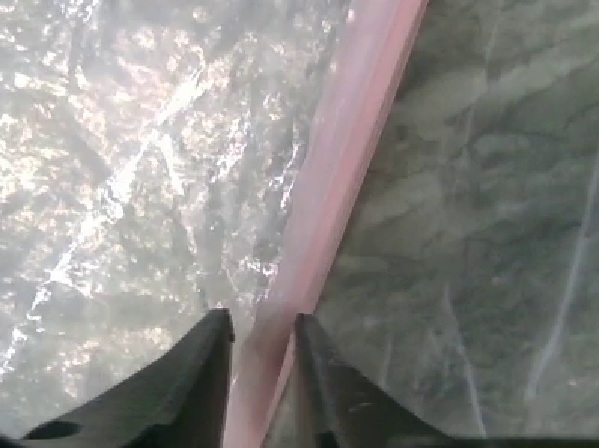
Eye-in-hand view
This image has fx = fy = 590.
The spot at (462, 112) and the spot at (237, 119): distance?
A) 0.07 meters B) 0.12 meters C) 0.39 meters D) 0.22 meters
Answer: A) 0.07 meters
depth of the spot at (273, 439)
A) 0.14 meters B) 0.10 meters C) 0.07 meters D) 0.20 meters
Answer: D) 0.20 meters
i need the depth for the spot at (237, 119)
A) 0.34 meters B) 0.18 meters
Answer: B) 0.18 meters
